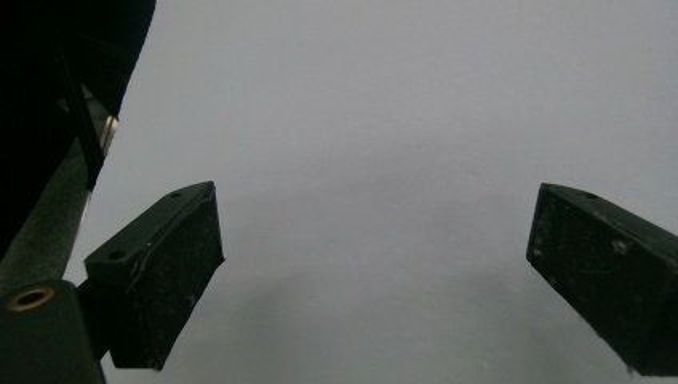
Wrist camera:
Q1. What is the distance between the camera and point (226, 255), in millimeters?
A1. 140 mm

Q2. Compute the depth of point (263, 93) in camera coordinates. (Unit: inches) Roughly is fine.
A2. 7 in

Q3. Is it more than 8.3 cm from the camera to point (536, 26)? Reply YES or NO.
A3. YES

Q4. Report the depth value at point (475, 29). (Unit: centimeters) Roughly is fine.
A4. 19 cm

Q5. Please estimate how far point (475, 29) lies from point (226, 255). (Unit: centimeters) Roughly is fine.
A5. 17 cm

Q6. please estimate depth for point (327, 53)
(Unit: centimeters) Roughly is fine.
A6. 20 cm

